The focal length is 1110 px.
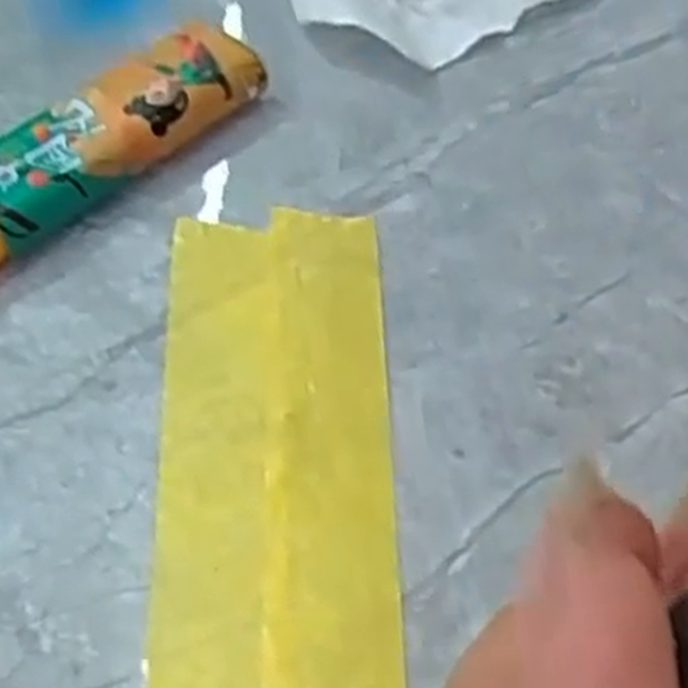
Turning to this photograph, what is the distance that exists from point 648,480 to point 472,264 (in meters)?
0.051

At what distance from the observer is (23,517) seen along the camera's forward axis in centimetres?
16.6

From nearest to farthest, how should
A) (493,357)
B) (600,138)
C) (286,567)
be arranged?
(286,567)
(493,357)
(600,138)

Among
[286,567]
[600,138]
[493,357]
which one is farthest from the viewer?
[600,138]

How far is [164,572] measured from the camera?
160 mm

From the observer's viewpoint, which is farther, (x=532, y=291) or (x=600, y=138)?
(x=600, y=138)

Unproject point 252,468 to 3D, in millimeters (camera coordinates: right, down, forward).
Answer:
(-14, 20, 173)

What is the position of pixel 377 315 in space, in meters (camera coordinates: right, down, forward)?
(0.006, -0.005, 0.194)

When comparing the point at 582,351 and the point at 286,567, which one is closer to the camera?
the point at 286,567

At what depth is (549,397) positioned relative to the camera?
7.23 inches

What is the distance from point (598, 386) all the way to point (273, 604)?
0.066 meters

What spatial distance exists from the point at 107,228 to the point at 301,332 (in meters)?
0.042

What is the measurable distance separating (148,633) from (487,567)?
5.0cm

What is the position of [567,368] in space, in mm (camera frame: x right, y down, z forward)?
(37, 4, 187)

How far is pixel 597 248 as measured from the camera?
0.205 metres

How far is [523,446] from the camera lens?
0.177 m

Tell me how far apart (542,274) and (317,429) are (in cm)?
5.2

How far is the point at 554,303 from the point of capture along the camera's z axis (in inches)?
7.73

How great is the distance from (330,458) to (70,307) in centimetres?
5.5

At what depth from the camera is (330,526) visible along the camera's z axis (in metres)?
0.167

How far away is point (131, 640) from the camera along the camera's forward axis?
0.503ft

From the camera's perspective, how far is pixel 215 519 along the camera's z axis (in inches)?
6.58

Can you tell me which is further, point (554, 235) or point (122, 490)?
point (554, 235)
